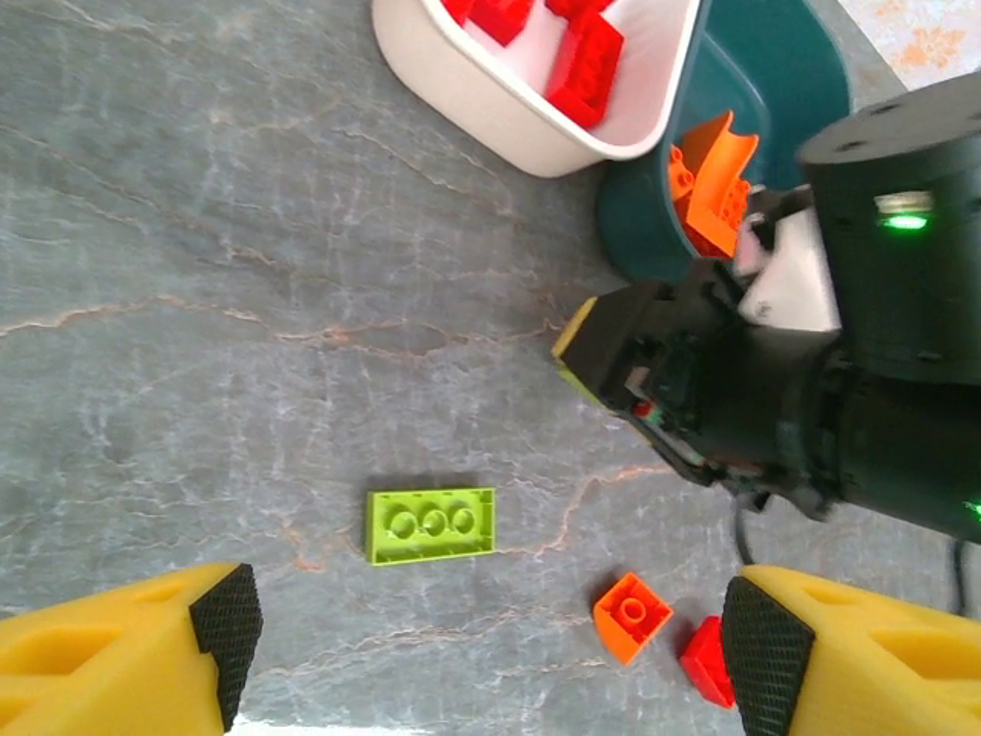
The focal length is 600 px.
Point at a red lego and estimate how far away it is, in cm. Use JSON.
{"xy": [580, 83], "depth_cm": 34.6}
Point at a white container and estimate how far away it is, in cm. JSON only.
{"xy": [485, 85], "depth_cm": 27.1}
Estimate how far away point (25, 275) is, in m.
0.21
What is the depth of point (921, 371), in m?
0.15
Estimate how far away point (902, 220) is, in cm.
13.3
